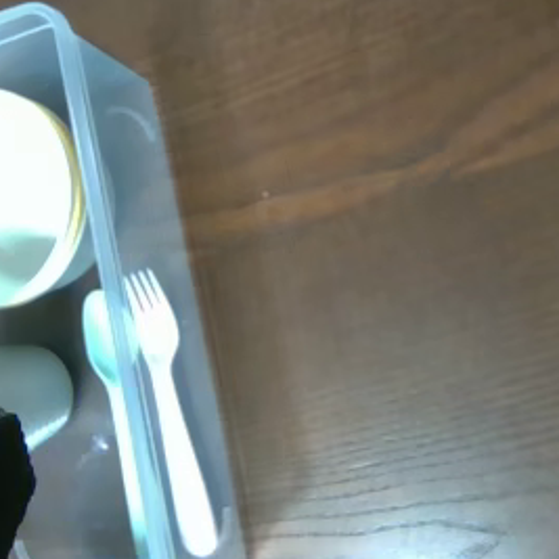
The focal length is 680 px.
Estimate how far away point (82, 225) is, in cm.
34.5
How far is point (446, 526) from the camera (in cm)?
34.3
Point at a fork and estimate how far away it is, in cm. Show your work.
Pixel: (151, 310)
Edges: (143, 270), (207, 556)
Apparent span = sqrt((207 - 143)**2 + (556 - 270)**2) = 293 px
Actual span ~ 16.4 cm
Depth = focal length * actual span / apparent span = 680 * 16.4 / 293 = 38.1 cm
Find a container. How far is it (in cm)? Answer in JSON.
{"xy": [17, 51], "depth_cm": 33.1}
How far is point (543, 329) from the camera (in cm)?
33.7
